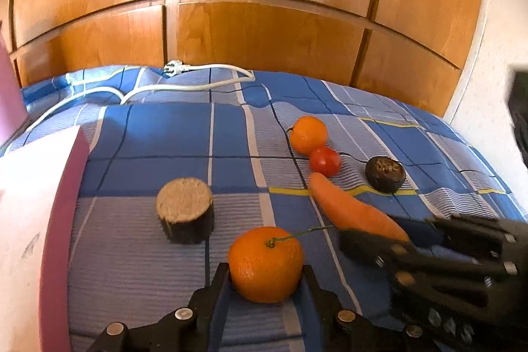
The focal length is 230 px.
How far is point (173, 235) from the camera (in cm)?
12.7
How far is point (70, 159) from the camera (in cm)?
12.8
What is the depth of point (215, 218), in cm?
15.2
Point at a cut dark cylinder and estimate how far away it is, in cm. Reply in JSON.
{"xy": [186, 209], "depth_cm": 12.3}
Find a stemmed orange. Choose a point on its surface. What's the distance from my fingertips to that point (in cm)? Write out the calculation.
Where the fingertips would meet: at (263, 269), depth ~ 13.1 cm
Stemmed orange: at (264, 265), depth ~ 10.1 cm
Forward = object depth - fingertip depth = 10.1 - 13.1 = -3.0 cm
Right of the fingertips ~ 0.1 cm
Down from the fingertips ~ -1.0 cm
Distance = sqrt(forward**2 + right**2 + down**2) = sqrt((-3.0)**2 + 0.1**2 + (-1.0)**2) = 3.2 cm
